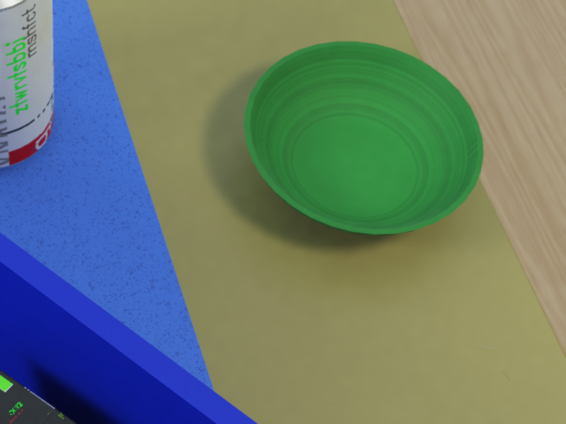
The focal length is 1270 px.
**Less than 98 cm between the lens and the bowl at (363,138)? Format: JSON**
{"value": true}

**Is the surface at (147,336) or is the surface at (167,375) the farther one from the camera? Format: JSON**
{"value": "surface at (147,336)"}

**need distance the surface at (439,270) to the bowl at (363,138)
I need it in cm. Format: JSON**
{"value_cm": 8.6}

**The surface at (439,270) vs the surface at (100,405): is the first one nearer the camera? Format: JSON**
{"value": false}

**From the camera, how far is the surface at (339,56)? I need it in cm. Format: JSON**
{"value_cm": 67.9}

